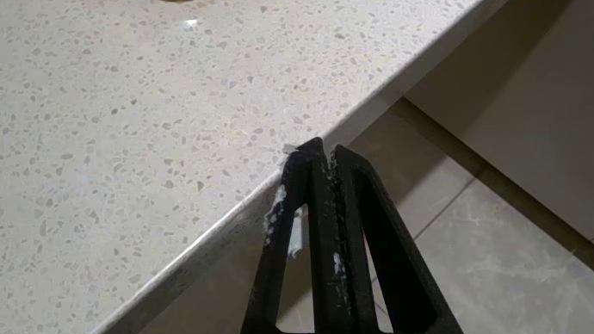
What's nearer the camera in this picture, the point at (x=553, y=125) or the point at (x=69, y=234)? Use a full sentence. The nearer to the camera, of the point at (x=553, y=125) and the point at (x=69, y=234), is the point at (x=69, y=234).
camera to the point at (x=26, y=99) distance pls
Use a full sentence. The estimated depth of the point at (x=26, y=99) from the camera is 29.4 cm.
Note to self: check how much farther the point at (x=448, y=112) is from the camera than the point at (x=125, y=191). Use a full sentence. Relative to the camera, the point at (x=448, y=112) is deeper than the point at (x=125, y=191) by 89.8 cm.
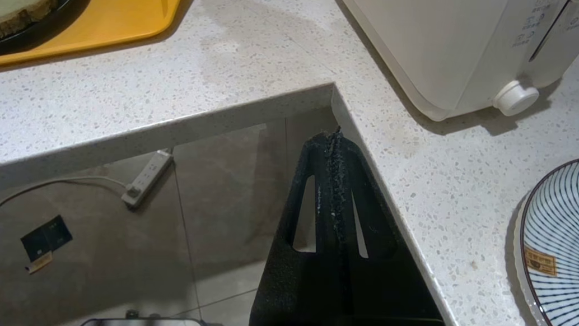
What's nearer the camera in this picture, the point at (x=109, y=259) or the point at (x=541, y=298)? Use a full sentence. The nearer to the camera, of the point at (x=109, y=259) and the point at (x=541, y=298), is the point at (x=541, y=298).
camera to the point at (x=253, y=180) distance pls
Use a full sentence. The estimated depth of the point at (x=253, y=180) from the camera is 127.1 cm.
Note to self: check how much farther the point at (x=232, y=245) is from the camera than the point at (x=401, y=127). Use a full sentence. Relative to the camera, the point at (x=232, y=245) is deeper than the point at (x=401, y=127) by 82.4 cm.
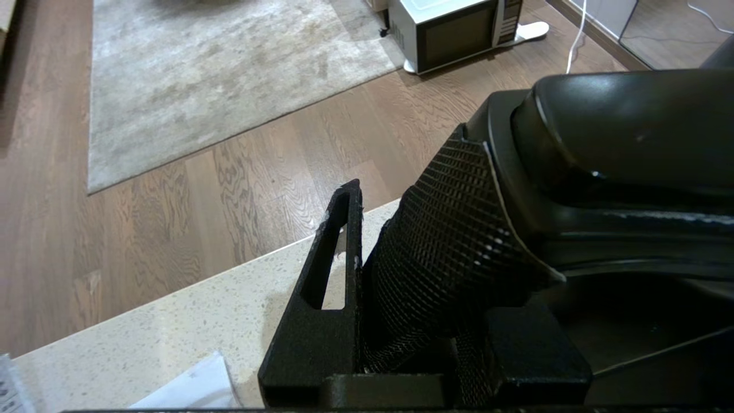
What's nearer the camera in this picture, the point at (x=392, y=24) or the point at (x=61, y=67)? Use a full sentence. The nearer to the camera, of the point at (x=392, y=24) and the point at (x=61, y=67), is the point at (x=392, y=24).
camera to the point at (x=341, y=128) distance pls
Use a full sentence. The estimated depth of the point at (x=341, y=128) from the camera is 166.5 cm.
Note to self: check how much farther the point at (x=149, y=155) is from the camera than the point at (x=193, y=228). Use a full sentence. Relative to the camera, the point at (x=149, y=155) is deeper than the point at (x=193, y=228) by 23.1 cm.
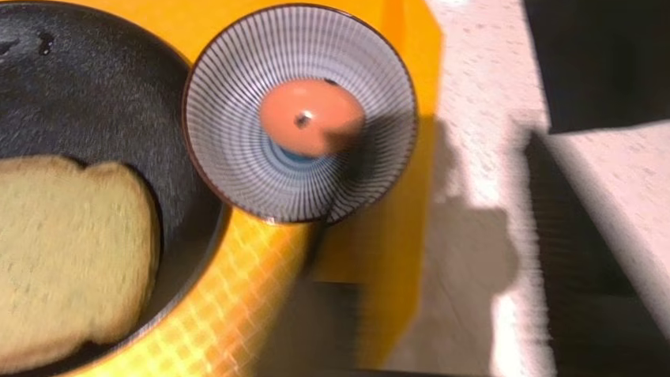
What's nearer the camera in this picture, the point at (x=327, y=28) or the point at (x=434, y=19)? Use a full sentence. The nearer to the camera, of the point at (x=327, y=28) and the point at (x=434, y=19), is the point at (x=327, y=28).
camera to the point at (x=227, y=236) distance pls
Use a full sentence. The estimated depth of the point at (x=227, y=236) from the camera is 29.4 cm.
